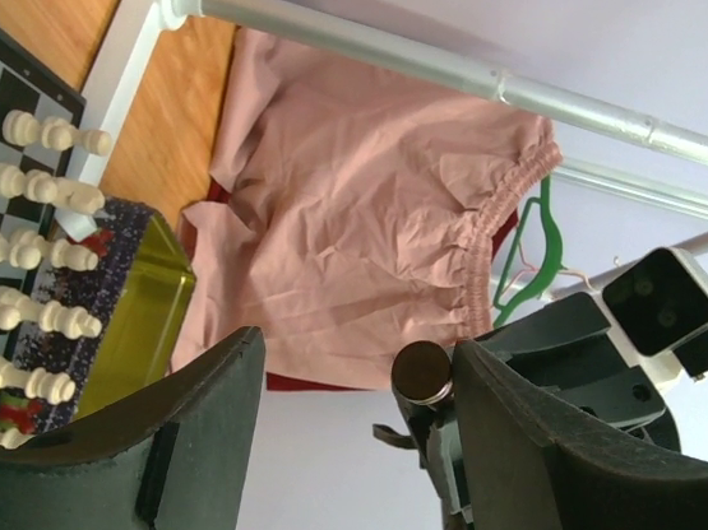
* **front-most of pixel (186, 82), pixel (174, 427):** pixel (174, 427)
* **pixel (81, 293) z-depth:** 13 in
* **farther item, pixel (652, 387) vs pixel (558, 161):** pixel (558, 161)
* **pixel (221, 247) distance from lens:** 27 in
* **pixel (612, 212) z distance from camera:** 35 in
* **distance between pixel (612, 212) and pixel (174, 427):** 36 in
